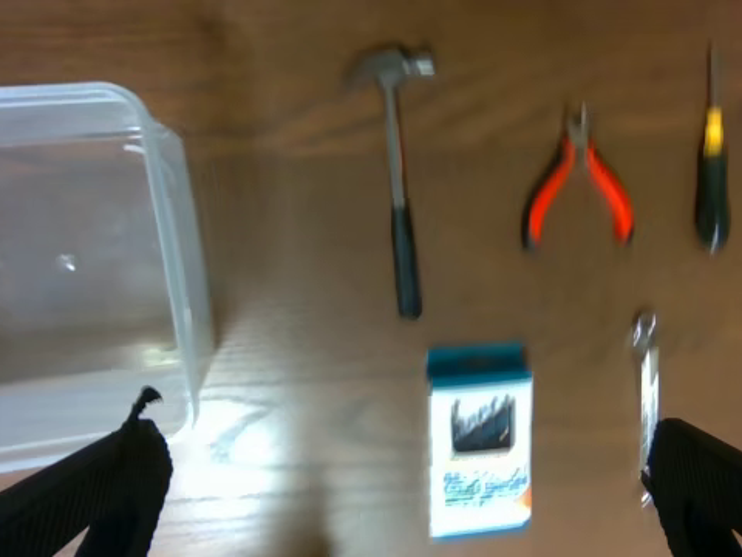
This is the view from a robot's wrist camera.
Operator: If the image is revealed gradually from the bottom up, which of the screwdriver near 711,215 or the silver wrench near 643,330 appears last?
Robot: The screwdriver
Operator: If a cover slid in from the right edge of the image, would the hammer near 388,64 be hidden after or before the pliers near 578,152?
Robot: After
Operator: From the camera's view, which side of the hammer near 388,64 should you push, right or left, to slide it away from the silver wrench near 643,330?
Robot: Right
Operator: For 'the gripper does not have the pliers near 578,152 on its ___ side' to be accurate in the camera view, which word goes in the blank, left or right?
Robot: Left
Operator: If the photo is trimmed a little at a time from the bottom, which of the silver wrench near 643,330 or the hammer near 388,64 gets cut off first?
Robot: The silver wrench
